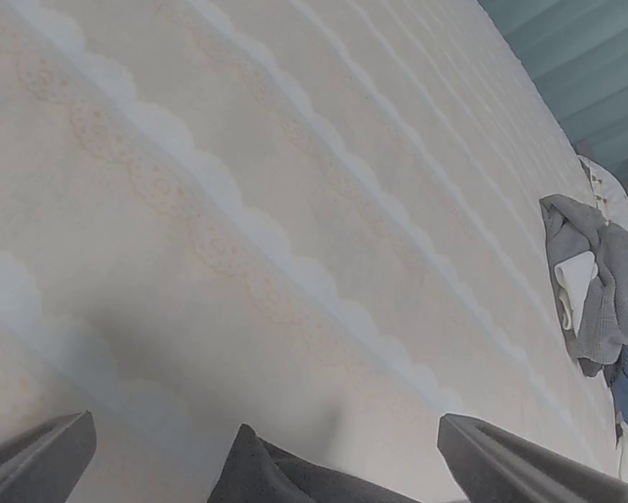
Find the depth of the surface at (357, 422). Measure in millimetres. 150 millimetres
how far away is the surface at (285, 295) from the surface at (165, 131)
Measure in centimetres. 7.8 centimetres
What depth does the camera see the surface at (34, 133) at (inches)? 3.7 inches
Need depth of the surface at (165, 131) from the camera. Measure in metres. 0.128 metres
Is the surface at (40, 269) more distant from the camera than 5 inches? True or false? False
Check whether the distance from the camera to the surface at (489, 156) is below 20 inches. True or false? True
